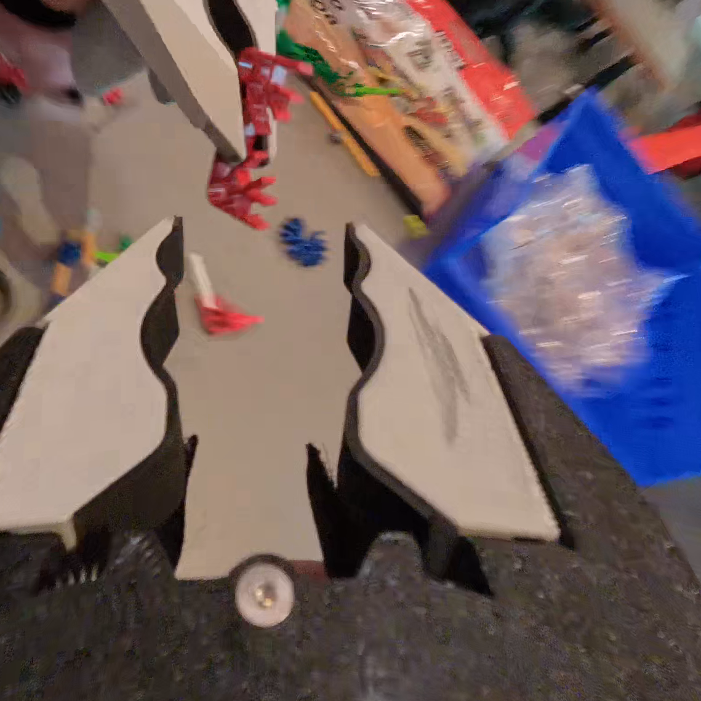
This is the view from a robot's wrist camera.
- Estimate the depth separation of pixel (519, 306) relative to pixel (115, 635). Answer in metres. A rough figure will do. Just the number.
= 0.36
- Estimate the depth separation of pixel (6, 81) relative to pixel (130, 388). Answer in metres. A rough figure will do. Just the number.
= 0.14
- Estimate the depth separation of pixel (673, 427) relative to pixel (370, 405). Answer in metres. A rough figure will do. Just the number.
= 0.33
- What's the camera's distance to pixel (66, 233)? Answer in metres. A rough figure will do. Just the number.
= 0.23
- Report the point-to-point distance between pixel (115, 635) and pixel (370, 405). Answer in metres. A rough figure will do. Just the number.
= 0.05
